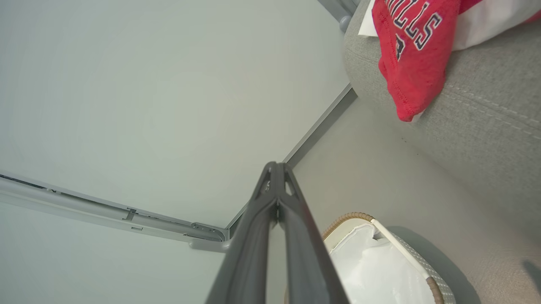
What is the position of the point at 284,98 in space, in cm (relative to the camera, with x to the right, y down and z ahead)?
(4.3, -23.4, 69.1)

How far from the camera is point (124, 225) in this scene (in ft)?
2.476

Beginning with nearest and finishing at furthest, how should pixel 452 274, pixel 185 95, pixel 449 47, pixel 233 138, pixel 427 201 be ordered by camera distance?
pixel 449 47 → pixel 452 274 → pixel 427 201 → pixel 185 95 → pixel 233 138

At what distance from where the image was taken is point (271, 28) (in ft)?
1.857

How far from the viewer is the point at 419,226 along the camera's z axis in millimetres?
410

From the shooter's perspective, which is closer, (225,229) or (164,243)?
(164,243)

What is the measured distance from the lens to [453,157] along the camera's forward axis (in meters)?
0.207

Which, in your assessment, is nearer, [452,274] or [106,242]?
[452,274]

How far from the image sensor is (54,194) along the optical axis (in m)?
0.692

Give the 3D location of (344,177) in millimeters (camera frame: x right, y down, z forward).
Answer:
(217, 27, 621)

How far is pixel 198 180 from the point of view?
84.4 centimetres

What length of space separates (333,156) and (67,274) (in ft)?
2.871

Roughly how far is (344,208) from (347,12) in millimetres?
538

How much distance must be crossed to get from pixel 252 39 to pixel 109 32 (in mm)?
363

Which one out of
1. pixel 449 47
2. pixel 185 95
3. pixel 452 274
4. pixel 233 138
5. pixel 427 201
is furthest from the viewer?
pixel 233 138

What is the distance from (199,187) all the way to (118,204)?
0.335m

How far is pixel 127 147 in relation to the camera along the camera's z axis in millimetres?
704

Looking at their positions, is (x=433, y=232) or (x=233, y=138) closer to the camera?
(x=433, y=232)

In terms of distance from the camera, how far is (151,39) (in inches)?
21.04

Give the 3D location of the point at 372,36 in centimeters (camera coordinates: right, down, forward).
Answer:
(13.1, -17.1, 26.5)

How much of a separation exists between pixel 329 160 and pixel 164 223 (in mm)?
749

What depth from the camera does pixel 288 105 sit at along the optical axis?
2.323ft

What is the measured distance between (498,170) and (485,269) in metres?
0.262
